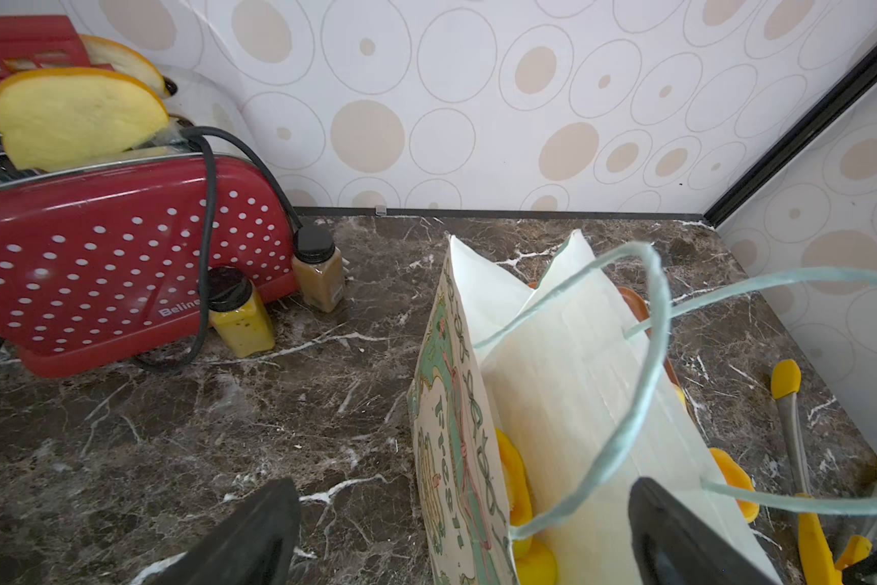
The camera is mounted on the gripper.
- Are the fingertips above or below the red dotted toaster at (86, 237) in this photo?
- Below
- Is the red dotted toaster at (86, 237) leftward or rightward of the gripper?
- Left
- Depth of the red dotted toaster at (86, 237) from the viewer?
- ~263 millimeters
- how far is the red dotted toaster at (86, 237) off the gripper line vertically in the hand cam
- Up: 12 millimeters
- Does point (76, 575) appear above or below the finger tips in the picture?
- Below
